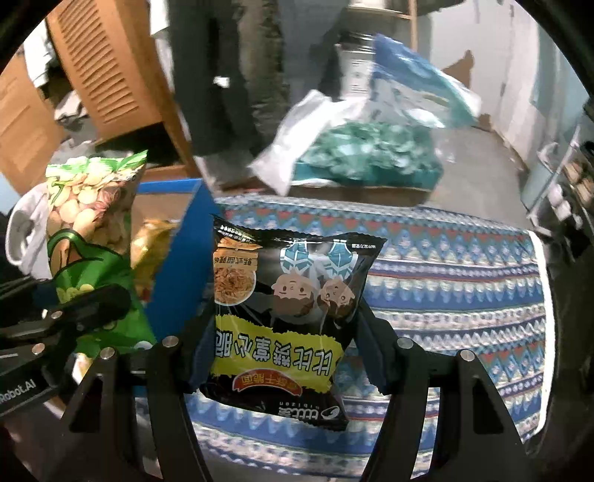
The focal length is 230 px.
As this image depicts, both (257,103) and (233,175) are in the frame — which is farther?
(233,175)

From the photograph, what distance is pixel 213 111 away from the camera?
19.55 inches

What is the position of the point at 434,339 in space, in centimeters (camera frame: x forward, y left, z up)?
(25.2, -20.7, -13.9)

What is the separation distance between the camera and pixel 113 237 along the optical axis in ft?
0.331

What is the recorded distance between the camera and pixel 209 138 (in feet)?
1.763

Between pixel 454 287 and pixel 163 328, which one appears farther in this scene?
pixel 454 287

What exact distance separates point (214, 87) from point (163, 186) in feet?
1.037

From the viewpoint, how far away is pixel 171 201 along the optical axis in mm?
362

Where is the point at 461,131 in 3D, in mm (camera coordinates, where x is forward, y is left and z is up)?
(290, -316, 198)

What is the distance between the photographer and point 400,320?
0.279m

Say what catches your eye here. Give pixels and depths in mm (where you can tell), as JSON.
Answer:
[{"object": "green bag", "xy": [89, 230]}, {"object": "black noodle-snack bag", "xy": [286, 308], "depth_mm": 97}, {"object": "blue patterned cloth", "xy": [445, 281], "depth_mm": 288}]

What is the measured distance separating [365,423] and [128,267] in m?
0.296

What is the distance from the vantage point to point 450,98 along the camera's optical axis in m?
0.262

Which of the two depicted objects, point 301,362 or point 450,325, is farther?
point 450,325

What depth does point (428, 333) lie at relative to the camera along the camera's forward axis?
258 mm

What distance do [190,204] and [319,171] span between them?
279 millimetres

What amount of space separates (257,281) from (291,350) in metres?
0.035

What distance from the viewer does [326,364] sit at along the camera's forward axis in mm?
92
